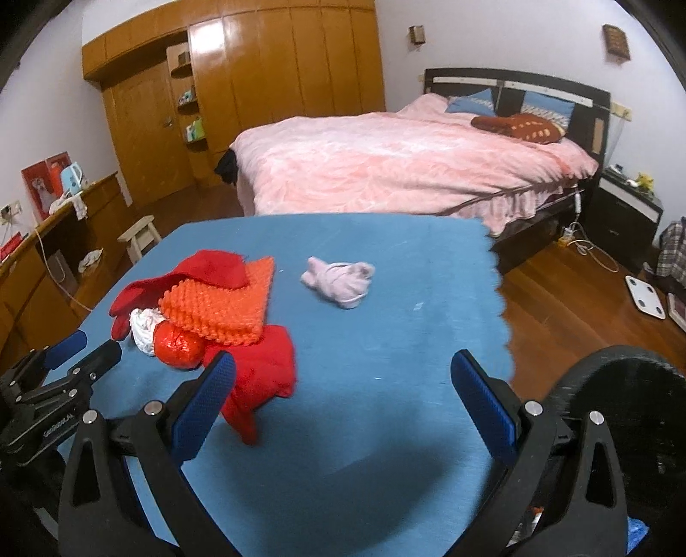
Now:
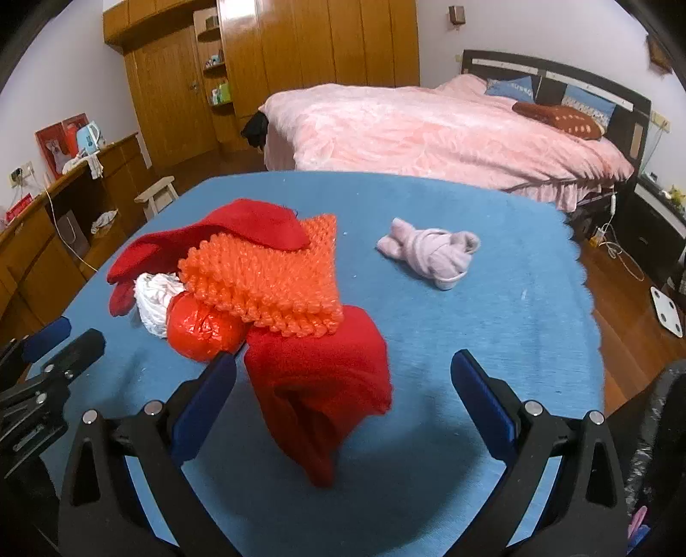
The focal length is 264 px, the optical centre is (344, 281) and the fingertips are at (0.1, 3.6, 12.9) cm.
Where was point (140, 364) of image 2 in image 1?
[135, 374]
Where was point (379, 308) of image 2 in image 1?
[296, 325]
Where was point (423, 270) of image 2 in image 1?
[328, 295]
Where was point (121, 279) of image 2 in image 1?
[120, 313]
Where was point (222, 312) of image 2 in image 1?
[187, 332]
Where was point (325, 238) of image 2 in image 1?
[262, 276]
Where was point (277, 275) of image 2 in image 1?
[221, 306]
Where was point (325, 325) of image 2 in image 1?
[250, 337]
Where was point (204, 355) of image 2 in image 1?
[177, 361]
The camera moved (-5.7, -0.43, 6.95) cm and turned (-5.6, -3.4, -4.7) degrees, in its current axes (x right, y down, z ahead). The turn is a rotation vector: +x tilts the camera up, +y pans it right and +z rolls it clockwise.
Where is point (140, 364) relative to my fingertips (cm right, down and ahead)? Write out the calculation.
Match in image 1: (135, 374)
Lens distortion: too large to triangulate
Estimated depth ≈ 15.5 cm
Right of the camera ≈ -16.2 cm
Down from the camera ≈ 6.7 cm
From the fingertips = (right, down, depth) - fingertips = (-16.2, 6.7, 15.5) - (0.1, 3.6, 12.9) = (-16.3, 3.1, 2.6) cm
Is that point where the fingertips would close? no
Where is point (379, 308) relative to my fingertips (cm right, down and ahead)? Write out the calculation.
Match in image 1: (296, 325)
Lens distortion: small
With the camera's turn undone = (296, 325) rotated by (5.6, 3.4, 4.7) degrees = (310, 295)
Parallax in x = 310 - 379 = -69 px
Pixels from centre = 310 - 344 = -34 px
Depth = (focal length · move right - pixels from centre · move ahead) / parallax = (264 · (-5.7) - (-34) · 6.95) / (-69) = (-1504.8 - (-236.3)) / (-69) = -1268.5 / (-69) = 18.4 cm
Right of the camera = (x - centre x) · depth / focal length = (379 - 344) · 18.4 / 264 = 2.4 cm
Down from the camera = (y - centre y) · depth / focal length = (308 - 281) · 18.4 / 264 = 1.9 cm
From the fingertips = (right, down, depth) - fingertips = (2.4, 1.9, 18.4) - (0.1, 3.6, 12.9) = (2.3, -1.7, 5.5) cm
Is that point where the fingertips would close? no
